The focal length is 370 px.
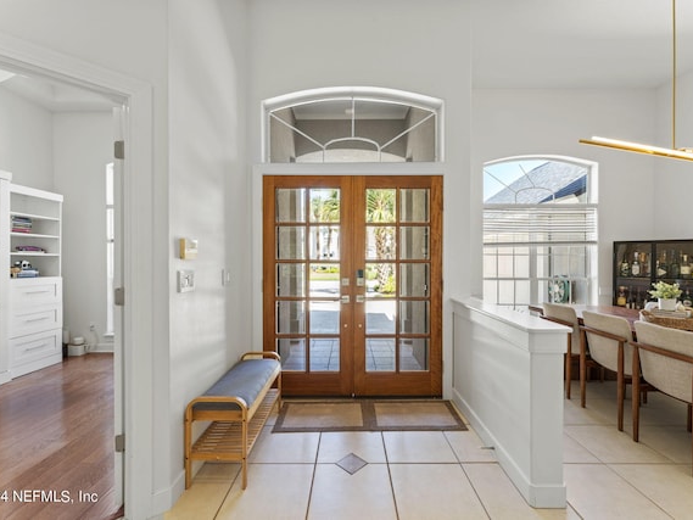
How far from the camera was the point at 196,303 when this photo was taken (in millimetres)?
2388

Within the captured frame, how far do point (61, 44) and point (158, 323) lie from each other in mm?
1379

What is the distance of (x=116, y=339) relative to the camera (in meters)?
1.96

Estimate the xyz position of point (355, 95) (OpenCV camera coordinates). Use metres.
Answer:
(0.08, -1.59, 3.57)

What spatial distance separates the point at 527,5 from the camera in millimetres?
3385

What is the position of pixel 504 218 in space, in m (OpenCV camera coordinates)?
(2.15, -0.56, 4.96)

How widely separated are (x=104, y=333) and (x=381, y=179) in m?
4.40

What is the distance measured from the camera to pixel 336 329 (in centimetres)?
349

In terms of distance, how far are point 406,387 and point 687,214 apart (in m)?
4.10

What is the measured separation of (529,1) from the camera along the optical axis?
334cm

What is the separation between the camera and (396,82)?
343 cm

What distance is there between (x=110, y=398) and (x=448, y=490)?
309 centimetres

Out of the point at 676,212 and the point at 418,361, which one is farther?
the point at 676,212

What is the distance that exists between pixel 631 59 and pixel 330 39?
3.50 meters

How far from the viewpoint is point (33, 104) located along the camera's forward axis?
16.0 ft

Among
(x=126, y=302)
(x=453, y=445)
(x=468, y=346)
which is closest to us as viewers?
(x=126, y=302)

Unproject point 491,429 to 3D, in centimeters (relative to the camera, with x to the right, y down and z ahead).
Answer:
(100, 117, 254)

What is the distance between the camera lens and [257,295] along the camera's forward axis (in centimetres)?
346

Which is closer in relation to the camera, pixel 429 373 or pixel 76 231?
pixel 429 373

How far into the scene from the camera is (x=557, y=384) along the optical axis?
6.46ft

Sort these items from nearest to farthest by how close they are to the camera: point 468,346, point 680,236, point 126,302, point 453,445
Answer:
point 126,302, point 453,445, point 468,346, point 680,236

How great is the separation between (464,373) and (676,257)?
125 inches

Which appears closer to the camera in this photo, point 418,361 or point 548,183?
point 418,361
